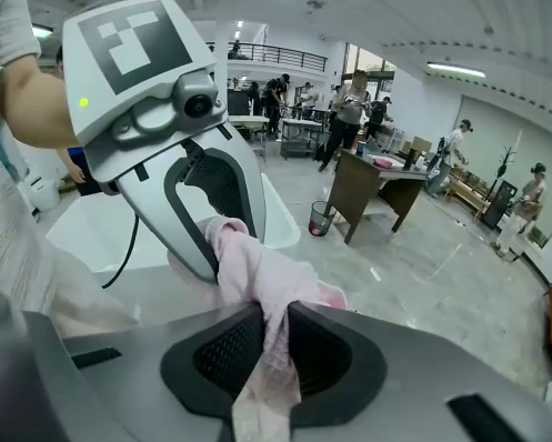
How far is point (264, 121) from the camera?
2798 millimetres

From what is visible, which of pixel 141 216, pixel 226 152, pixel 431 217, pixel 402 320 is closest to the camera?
pixel 141 216

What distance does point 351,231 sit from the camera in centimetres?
146.2

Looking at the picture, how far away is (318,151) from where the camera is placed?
3.407m

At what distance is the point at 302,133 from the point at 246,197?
381.2cm

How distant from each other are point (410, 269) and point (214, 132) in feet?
6.200

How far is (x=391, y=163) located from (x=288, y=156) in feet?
8.783

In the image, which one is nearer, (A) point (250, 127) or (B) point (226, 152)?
(B) point (226, 152)

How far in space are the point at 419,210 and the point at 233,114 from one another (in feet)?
12.585

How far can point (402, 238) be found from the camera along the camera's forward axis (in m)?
1.670

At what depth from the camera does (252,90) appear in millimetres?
2853

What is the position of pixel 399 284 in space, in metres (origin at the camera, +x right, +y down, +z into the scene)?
(1.059, 0.554, 1.191)

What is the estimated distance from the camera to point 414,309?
1.006m

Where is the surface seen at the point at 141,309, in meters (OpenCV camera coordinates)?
(-0.634, 0.419, 0.608)

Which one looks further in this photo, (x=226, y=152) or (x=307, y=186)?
(x=307, y=186)

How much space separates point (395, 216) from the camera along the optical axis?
203.5 cm

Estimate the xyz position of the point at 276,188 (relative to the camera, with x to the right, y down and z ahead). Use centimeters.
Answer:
(-0.1, -46.9, 235.3)

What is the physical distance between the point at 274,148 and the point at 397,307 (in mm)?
3829

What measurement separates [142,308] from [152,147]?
889 mm

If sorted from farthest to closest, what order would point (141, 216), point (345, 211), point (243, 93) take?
point (243, 93)
point (345, 211)
point (141, 216)

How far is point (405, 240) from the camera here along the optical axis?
5.389ft

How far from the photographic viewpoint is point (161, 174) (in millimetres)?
88

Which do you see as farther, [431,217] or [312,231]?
[431,217]
